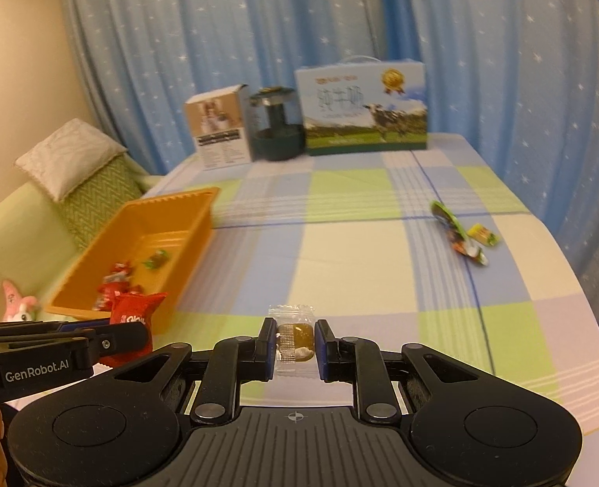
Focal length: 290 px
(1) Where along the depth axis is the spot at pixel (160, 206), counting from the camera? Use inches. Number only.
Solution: 18.6
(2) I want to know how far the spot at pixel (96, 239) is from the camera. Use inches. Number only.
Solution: 15.8
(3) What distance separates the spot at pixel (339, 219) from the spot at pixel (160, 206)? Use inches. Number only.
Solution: 12.2
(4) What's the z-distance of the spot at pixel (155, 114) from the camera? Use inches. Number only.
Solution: 45.2
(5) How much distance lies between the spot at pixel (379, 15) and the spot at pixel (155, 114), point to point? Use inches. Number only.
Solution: 41.4
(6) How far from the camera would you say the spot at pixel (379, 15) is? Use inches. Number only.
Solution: 21.7
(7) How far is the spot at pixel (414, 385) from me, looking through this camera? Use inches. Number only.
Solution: 2.8
